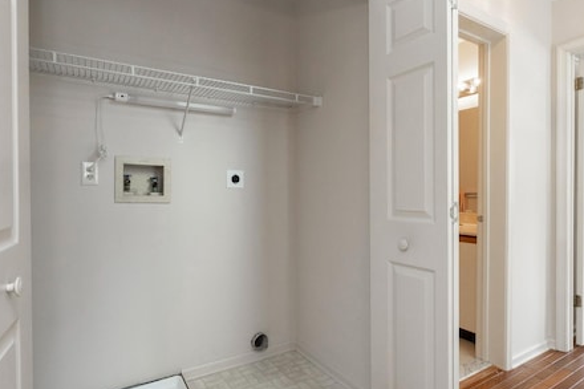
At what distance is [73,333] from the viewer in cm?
180

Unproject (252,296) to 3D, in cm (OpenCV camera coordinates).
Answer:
(-26, 70, 232)

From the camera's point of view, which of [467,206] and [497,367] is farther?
[467,206]

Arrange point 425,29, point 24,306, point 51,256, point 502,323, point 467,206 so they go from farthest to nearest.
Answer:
point 467,206 > point 502,323 > point 51,256 > point 425,29 > point 24,306

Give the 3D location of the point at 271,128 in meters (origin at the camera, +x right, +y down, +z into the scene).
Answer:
(-0.13, -0.45, 2.37)

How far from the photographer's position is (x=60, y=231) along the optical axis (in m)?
1.78

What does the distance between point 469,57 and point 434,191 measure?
7.98 ft

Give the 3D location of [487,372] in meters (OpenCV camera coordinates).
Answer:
(1.24, 1.13, 2.09)

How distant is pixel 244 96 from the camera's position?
2084 millimetres

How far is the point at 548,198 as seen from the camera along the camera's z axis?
7.79ft

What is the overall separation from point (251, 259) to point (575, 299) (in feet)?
7.62

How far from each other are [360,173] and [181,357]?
5.08ft

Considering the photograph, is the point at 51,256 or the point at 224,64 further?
the point at 224,64

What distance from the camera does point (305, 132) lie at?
2336 millimetres

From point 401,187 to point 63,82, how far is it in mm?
1736

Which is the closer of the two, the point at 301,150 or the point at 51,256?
the point at 51,256

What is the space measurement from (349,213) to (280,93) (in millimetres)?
797

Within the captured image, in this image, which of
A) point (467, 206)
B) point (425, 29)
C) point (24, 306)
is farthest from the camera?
point (467, 206)

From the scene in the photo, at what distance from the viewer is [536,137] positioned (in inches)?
90.8

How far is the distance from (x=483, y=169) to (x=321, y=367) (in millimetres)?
1665

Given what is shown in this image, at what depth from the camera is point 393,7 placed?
152 centimetres

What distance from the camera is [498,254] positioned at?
2.14m

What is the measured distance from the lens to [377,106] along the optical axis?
159 cm
